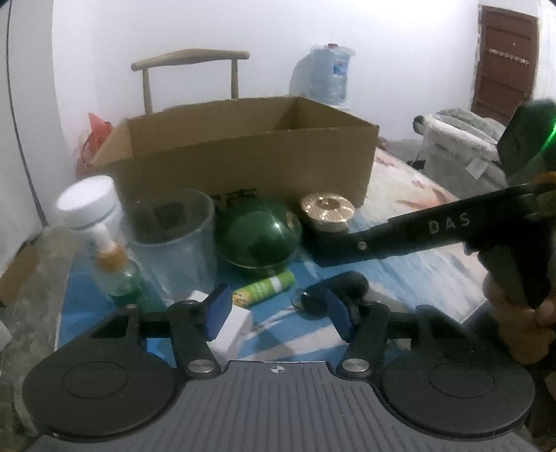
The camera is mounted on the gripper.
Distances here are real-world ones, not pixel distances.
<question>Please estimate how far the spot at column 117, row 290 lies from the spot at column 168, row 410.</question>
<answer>~13.9 cm.</answer>
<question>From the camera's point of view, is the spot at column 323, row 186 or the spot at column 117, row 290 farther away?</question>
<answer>The spot at column 323, row 186.</answer>
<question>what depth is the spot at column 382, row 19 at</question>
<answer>~140.8 cm.</answer>
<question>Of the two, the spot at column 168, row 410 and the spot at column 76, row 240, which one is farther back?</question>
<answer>The spot at column 76, row 240.</answer>
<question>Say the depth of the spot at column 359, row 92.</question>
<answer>~175.8 cm.</answer>
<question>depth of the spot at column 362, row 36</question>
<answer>~146.8 cm.</answer>
